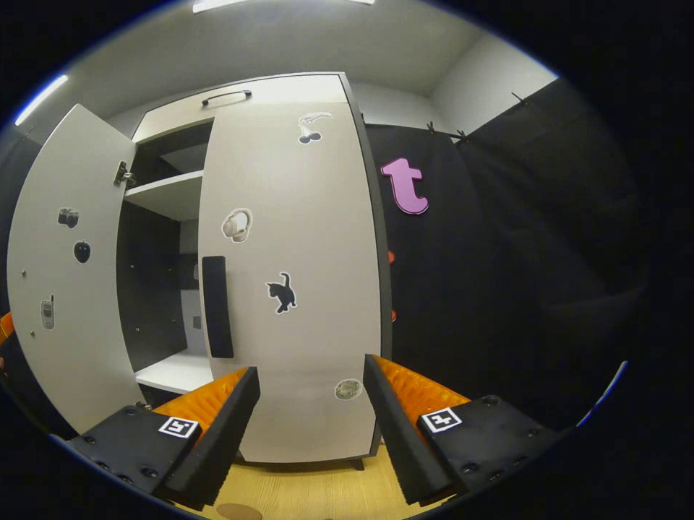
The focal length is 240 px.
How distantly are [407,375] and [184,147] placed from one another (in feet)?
2.109

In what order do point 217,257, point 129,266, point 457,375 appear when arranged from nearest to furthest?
point 217,257, point 129,266, point 457,375

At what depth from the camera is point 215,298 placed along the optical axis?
25.4cm

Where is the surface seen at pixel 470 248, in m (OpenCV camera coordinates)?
(0.530, -0.056, 0.887)

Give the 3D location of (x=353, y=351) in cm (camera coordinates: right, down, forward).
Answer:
(1.4, 14.6, 30.5)

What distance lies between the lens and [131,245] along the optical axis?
341 millimetres

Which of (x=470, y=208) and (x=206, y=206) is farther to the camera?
(x=470, y=208)

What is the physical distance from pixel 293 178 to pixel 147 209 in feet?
1.352

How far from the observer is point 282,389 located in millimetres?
282

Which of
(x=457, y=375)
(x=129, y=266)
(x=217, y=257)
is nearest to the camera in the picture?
(x=217, y=257)

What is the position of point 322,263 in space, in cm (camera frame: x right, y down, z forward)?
(-3.3, 0.6, 31.1)

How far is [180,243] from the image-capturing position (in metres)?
0.571

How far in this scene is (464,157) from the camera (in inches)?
37.25

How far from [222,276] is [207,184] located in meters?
0.179

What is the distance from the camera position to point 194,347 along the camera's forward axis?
0.554 m

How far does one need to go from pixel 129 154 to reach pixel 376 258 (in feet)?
1.877

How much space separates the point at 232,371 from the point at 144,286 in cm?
35.0

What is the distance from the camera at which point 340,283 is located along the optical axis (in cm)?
31.2

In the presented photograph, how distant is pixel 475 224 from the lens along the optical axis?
2.938 ft

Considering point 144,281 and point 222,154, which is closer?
point 222,154

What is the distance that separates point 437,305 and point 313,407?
716 millimetres

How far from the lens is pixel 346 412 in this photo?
0.293 m
